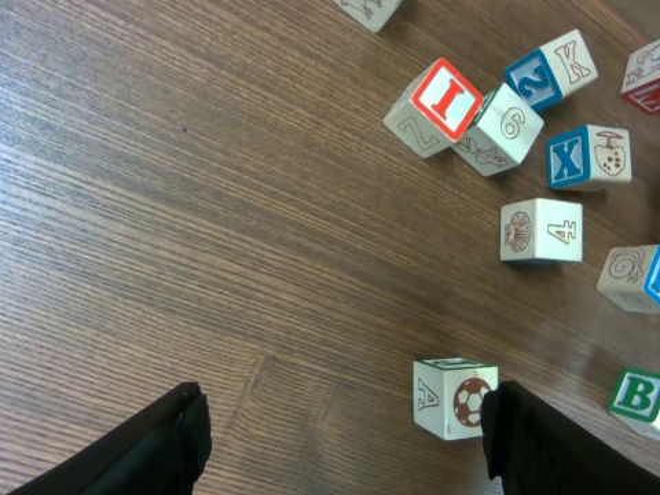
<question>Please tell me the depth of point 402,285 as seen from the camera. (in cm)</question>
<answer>22.2 centimeters</answer>
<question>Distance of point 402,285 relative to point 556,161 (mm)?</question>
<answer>119 millimeters</answer>
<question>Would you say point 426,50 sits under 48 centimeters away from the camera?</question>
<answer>yes</answer>
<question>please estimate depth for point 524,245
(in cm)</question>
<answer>22.1 centimeters</answer>
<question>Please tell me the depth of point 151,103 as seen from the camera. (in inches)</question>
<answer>7.6 inches</answer>
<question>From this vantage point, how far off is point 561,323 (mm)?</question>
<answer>250 millimeters</answer>
